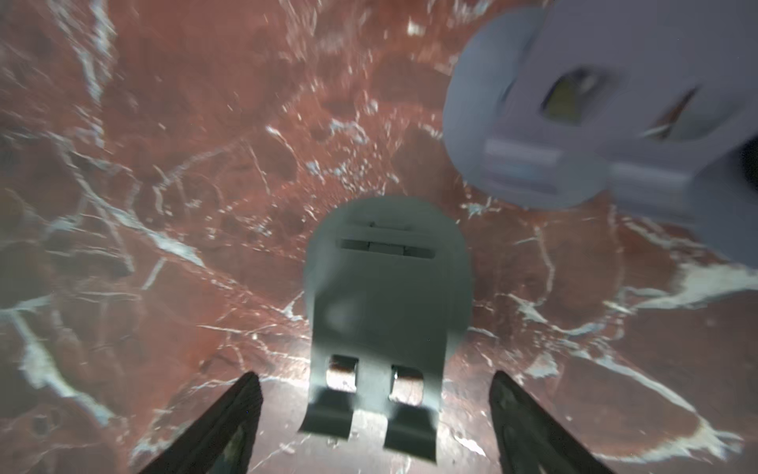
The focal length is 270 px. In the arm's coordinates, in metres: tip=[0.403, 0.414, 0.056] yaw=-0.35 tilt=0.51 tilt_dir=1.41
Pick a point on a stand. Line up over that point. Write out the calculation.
Stand: pixel (385, 295)
Where the gripper would land: (379, 360)
Offset right in the image ≈ 0.003 m
Offset up in the image ≈ 0.027 m
Image right, in the arm's axes = (cos(yaw), sin(yaw)) = (cos(-0.35), sin(-0.35)) = (0.939, -0.343)
Image up, in the arm's axes = (-sin(yaw), cos(yaw)) = (0.343, 0.939)
Move = offset right × image right + offset up × image up = 0.003 × (0.939, -0.343) + 0.027 × (0.343, 0.939) = (0.012, 0.024) m
New position = tip + move = (0.403, 0.414) + (0.012, 0.024) = (0.415, 0.438) m
Length of the move = √(0.012² + 0.024²) = 0.027 m
Lined up before moving (within 0.02 m)? 0.027 ≥ 0.02, so no
